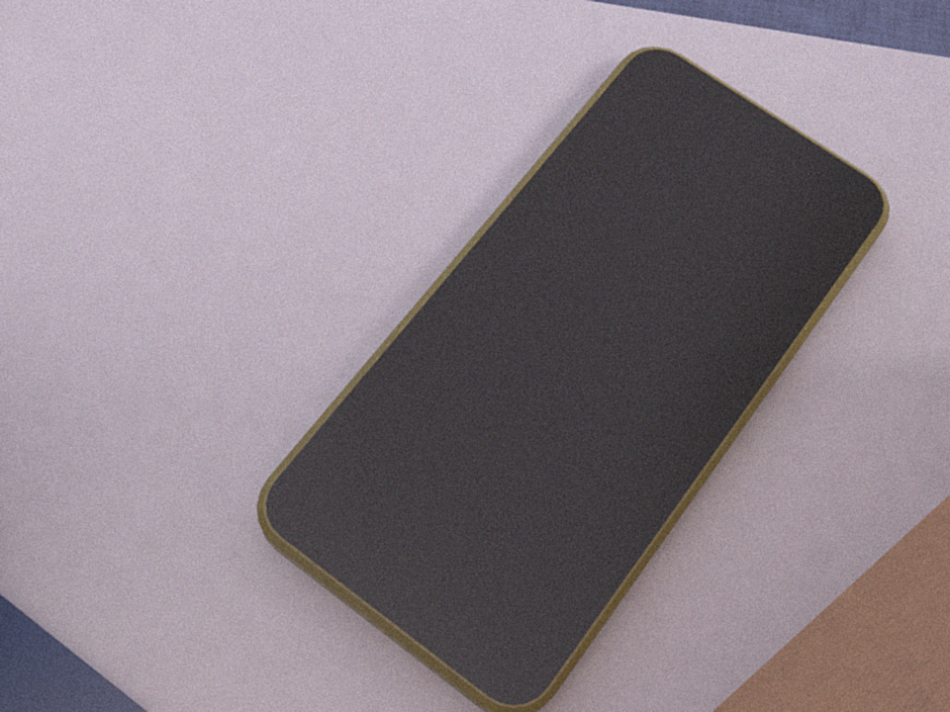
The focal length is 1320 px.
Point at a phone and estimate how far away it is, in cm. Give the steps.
Position in the image: (573, 379)
Edge pixels: (447, 266), (713, 471)
Apparent size = √((713 - 447)² + (471 - 266)²) = 336 px
Physical size ≈ 7.3 cm
Distance = focal length × physical size / apparent size = 1320 × 7.3 / 336 = 28.7 cm
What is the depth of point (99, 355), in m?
0.289
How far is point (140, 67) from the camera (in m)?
0.316
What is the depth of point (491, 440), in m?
0.278
